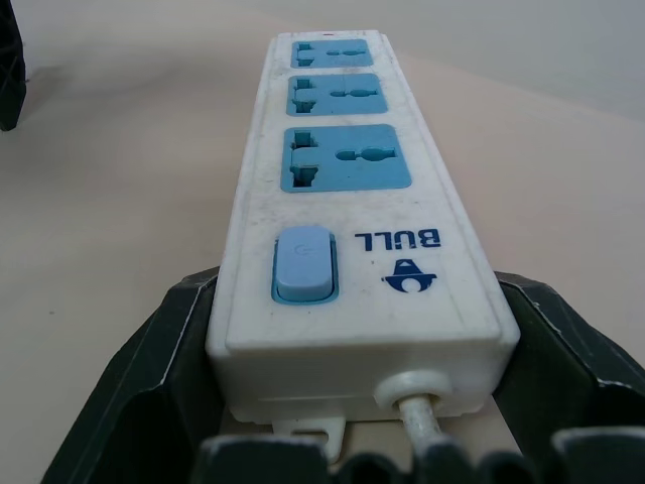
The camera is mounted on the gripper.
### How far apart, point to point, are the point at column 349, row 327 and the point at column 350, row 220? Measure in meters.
0.027 meters.

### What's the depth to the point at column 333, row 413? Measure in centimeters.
8.0 centimeters.

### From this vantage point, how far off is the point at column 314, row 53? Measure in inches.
6.3 inches.

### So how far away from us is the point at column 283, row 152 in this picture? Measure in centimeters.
10.8 centimeters.

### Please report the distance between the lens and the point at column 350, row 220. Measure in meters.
0.086 meters.

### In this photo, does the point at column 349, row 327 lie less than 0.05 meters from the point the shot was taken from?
No.

